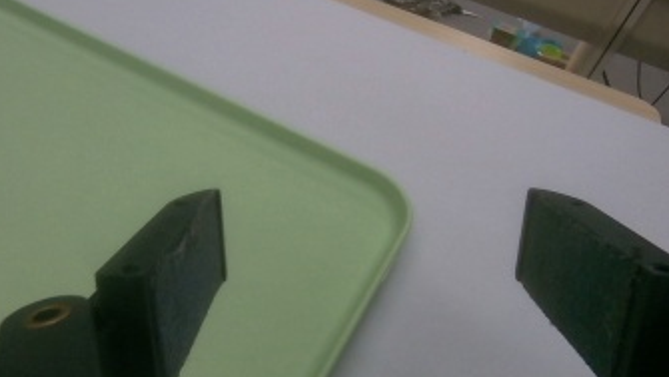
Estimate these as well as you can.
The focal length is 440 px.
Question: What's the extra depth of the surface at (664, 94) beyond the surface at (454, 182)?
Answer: 1.362 meters.

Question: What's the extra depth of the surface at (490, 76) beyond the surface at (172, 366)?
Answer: 0.318 meters.

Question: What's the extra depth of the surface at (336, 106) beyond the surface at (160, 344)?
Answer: 0.252 meters.

